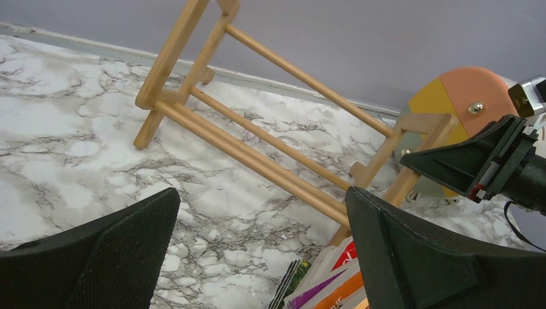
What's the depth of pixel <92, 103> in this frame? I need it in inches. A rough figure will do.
About 17 inches

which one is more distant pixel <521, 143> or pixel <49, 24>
Pixel <49, 24>

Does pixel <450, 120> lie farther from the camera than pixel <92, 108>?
No

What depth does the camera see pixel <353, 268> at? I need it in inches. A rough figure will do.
About 11 inches

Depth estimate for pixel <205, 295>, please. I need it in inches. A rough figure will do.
About 14 inches

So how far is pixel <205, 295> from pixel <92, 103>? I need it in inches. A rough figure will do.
About 13 inches

